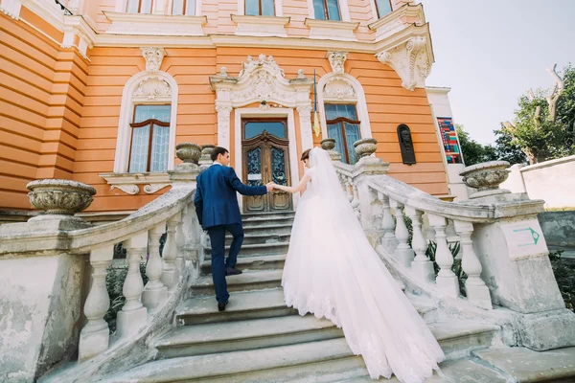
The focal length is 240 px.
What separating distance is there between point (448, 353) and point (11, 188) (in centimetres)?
752

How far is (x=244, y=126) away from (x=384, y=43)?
5.05 meters

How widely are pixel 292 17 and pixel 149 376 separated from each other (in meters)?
9.01

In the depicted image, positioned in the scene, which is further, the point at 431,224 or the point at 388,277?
the point at 431,224

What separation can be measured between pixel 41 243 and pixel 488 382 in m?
3.08

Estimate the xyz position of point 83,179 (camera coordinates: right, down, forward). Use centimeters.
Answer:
(-496, -29, 573)

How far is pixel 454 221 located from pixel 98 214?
6857mm

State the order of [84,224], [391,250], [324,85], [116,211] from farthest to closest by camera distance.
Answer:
[324,85], [116,211], [391,250], [84,224]

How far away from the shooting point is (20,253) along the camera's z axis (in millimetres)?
1581

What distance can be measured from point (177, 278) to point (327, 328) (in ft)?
5.16

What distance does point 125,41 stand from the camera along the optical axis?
660 cm

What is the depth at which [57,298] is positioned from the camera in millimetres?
1596

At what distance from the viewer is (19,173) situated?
4.88m

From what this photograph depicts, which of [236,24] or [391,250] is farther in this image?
[236,24]

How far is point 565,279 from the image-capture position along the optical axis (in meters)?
2.54

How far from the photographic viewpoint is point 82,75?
617cm

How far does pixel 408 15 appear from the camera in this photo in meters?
7.39

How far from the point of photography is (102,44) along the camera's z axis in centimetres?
654

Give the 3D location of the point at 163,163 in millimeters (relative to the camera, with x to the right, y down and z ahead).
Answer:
(-3309, -754, 6273)

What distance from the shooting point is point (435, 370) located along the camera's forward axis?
1626 millimetres

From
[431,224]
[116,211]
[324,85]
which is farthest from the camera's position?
[324,85]

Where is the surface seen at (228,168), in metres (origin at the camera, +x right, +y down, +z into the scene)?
(-0.64, -0.25, 2.57)
